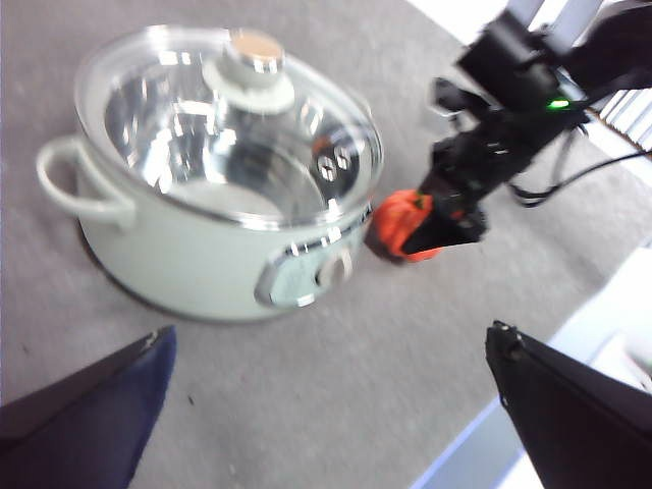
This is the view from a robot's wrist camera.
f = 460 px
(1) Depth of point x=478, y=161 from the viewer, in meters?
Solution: Somewhere near 0.407 m.
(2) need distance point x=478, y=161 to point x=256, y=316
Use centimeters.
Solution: roughly 23.4 cm
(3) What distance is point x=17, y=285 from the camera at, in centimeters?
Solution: Point x=17, y=285 sits about 37.8 cm away.
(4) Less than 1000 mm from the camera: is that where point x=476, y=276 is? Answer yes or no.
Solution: yes
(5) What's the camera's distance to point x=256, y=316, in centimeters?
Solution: Its depth is about 38.6 cm.
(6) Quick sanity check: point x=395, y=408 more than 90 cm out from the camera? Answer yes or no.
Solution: no
